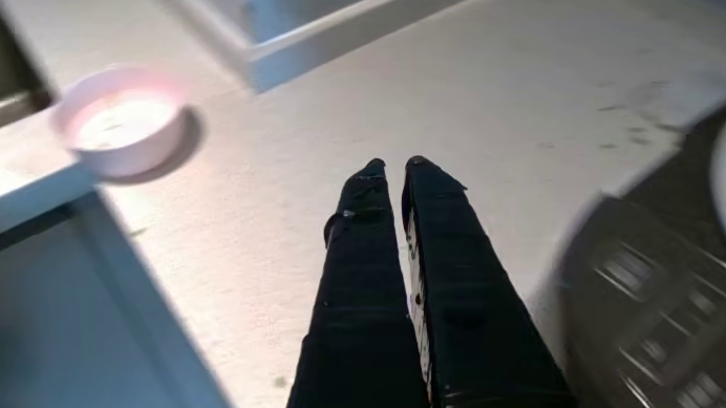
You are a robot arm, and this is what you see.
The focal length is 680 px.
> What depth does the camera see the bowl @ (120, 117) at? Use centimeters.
66.1
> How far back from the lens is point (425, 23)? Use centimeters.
72.9
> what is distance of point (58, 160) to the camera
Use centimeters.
62.4
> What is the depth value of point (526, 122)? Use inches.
24.4
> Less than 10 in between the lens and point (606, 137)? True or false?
false
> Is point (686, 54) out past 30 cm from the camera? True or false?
true
